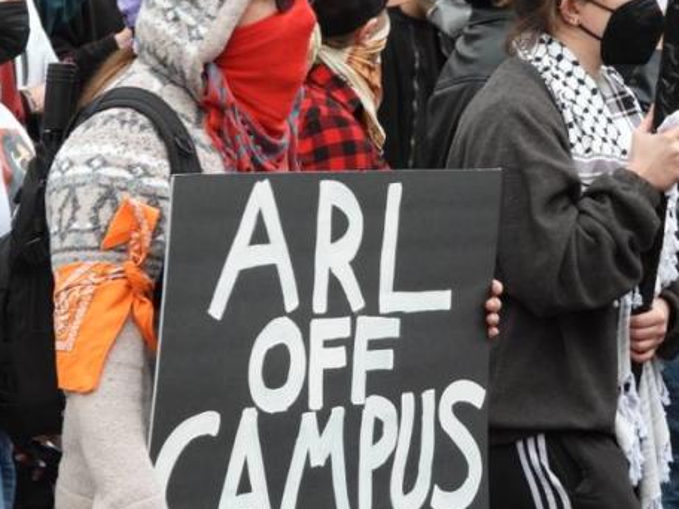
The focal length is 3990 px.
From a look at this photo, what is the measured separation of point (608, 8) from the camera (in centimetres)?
762

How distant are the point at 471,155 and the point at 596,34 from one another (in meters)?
0.44

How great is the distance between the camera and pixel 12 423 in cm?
639

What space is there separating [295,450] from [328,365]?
6.3 inches

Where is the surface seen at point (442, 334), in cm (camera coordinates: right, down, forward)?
(18, 14, 685)

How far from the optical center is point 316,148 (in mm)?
8485

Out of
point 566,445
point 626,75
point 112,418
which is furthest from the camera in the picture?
point 626,75

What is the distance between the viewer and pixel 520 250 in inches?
283

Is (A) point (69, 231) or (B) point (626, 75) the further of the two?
(B) point (626, 75)

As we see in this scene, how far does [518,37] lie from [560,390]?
0.76m

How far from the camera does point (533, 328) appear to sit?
737 centimetres

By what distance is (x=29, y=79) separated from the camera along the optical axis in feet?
35.8

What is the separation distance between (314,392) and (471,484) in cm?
64

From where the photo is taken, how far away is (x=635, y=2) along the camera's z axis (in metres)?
7.63

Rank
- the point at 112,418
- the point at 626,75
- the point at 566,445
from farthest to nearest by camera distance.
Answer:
the point at 626,75 > the point at 566,445 > the point at 112,418

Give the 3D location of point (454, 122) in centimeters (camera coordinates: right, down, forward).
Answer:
(25, -29, 876)

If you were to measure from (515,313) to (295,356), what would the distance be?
108cm

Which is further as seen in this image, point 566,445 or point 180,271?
point 566,445

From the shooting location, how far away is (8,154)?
24.2ft

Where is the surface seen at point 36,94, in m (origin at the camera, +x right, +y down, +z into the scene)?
(-0.80, -0.42, 10.55)

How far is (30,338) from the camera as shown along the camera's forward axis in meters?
6.31

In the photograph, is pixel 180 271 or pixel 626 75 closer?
pixel 180 271

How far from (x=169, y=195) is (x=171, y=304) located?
18 centimetres
